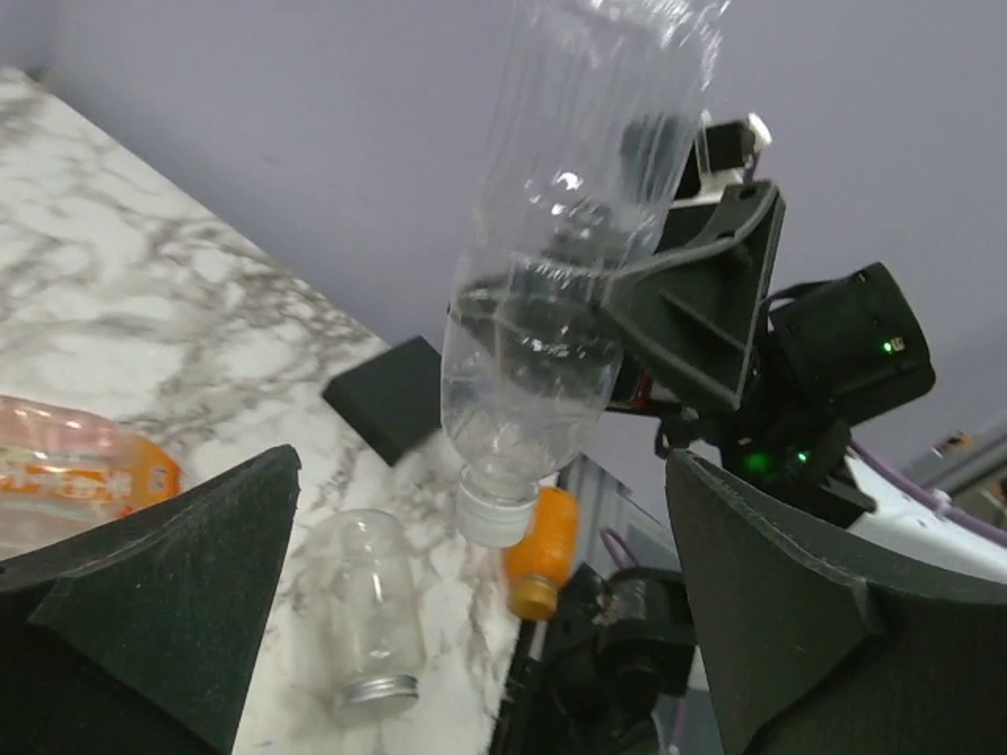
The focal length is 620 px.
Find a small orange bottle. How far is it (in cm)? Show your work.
Location: (540, 562)
Edges: (525, 619), (553, 488)
Apparent size = √((553 - 525)² + (619 - 488)²) = 134 px
True size ≈ 12.5 cm
Distance from the camera = focal length · true size / apparent size = 620 · 12.5 / 134 = 57.8 cm
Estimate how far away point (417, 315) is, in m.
0.722
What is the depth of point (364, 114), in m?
0.625
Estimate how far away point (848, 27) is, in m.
0.507
